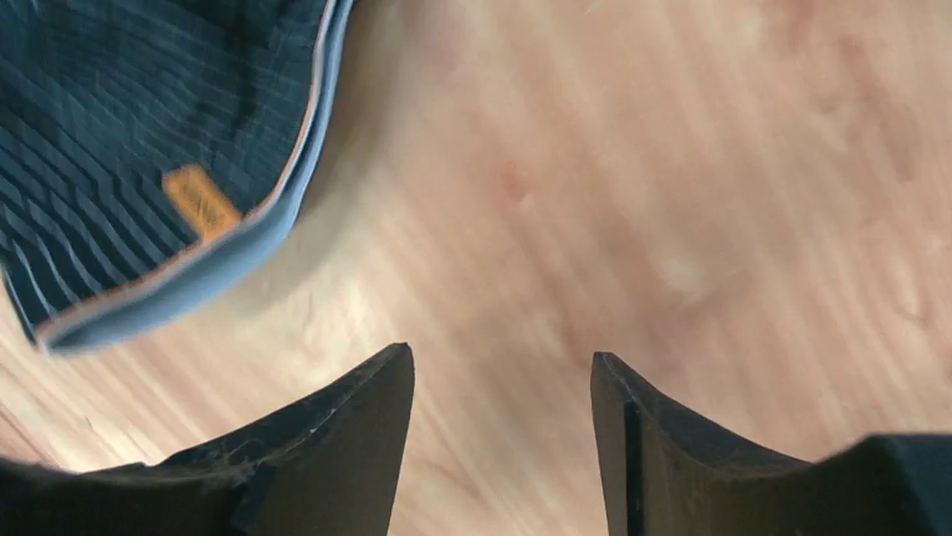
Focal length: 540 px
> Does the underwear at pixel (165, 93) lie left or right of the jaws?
Left.
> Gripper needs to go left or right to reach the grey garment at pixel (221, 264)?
Left.
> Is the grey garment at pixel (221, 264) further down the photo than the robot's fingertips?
No.
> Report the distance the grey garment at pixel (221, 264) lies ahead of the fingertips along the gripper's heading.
2.1 centimeters.
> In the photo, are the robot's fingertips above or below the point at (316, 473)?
Above.
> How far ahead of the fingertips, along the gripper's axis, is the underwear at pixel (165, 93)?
5.7 centimeters.
